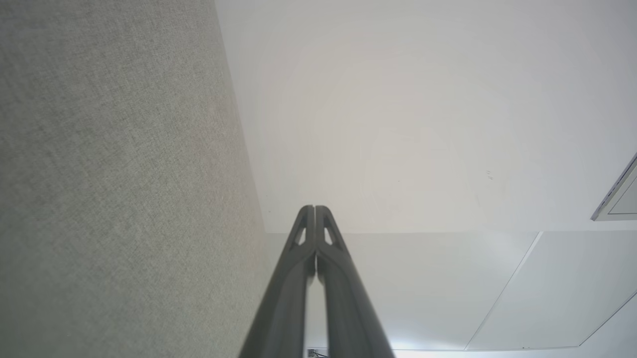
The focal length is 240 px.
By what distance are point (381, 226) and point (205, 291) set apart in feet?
2.261

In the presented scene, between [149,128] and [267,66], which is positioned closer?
[149,128]

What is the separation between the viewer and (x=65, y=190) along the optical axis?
125mm

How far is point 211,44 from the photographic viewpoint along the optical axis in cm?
30.2

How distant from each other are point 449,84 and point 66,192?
2.184 feet

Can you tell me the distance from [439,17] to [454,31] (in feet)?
0.145

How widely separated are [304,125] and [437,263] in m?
0.739

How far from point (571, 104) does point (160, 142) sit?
810mm

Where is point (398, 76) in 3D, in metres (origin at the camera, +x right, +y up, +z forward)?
(0.199, 0.232, 0.596)

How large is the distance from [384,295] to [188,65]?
1.144 m

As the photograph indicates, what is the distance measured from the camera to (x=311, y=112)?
65.7 centimetres

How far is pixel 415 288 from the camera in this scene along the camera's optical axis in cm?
102.2

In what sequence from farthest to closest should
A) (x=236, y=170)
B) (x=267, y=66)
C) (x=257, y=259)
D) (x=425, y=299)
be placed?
1. (x=425, y=299)
2. (x=267, y=66)
3. (x=257, y=259)
4. (x=236, y=170)

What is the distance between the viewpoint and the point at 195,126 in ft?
0.822

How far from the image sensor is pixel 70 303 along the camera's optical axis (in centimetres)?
12.6

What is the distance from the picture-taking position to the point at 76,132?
130 millimetres

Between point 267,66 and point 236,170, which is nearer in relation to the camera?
point 236,170

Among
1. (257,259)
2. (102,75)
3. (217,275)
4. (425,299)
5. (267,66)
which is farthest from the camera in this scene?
(425,299)

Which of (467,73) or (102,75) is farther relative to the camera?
(467,73)

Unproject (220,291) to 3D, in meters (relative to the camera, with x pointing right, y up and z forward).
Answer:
(-0.118, -0.146, 0.295)

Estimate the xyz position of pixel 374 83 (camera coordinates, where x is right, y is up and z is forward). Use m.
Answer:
(0.143, 0.219, 0.609)

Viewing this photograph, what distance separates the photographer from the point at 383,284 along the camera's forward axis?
106.1 centimetres

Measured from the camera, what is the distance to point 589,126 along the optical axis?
55.9 centimetres
